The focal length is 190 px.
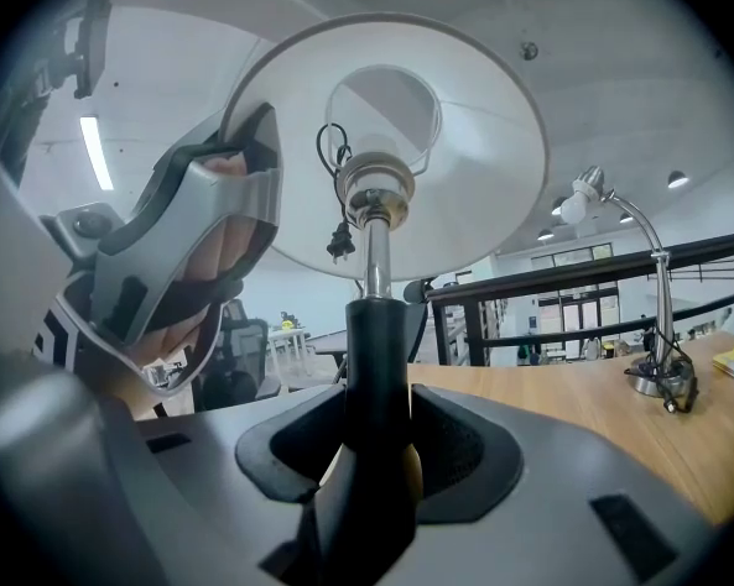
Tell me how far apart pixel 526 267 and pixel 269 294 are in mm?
8542

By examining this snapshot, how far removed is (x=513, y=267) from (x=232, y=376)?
25.004 ft

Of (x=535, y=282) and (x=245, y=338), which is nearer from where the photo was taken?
(x=535, y=282)

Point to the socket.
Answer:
(374, 178)

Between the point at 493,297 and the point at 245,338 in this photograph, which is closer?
the point at 493,297

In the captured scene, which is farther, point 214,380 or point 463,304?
point 214,380

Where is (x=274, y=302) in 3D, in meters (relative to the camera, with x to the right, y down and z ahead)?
(-2.841, 0.279, 5.429)

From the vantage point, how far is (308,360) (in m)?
4.486

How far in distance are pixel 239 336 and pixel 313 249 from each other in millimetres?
1069

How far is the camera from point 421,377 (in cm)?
53.2

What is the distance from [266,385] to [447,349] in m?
0.792

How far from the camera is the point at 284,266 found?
5.897m

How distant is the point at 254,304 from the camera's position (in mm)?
5086

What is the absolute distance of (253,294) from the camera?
5120 millimetres

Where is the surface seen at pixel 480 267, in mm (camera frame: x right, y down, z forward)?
(3198, -726, 4725)

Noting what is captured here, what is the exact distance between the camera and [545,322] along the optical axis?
17.635ft

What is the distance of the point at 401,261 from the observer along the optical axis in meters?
0.167

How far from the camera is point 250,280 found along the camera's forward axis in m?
5.159
